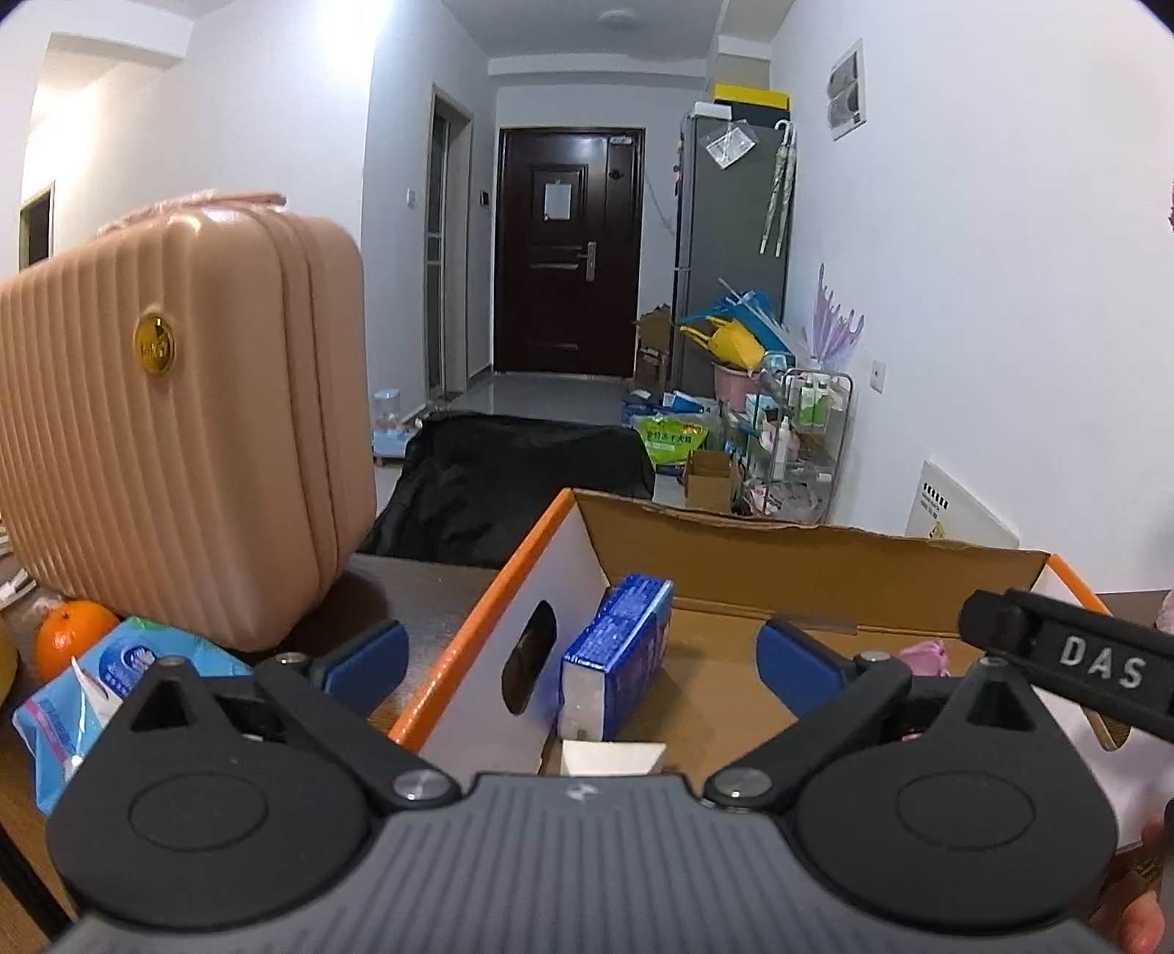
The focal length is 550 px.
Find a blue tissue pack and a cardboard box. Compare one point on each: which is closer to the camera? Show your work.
Blue tissue pack: pixel (613, 660), depth ≈ 20.9 cm
Cardboard box: pixel (711, 475), depth ≈ 204.2 cm
Compare the depths: 20.9 < 204.2
Answer: blue tissue pack
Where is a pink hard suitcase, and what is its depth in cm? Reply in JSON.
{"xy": [189, 478], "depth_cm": 20.3}
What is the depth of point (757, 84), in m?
2.557
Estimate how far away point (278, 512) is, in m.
0.235
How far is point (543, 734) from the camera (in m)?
0.226
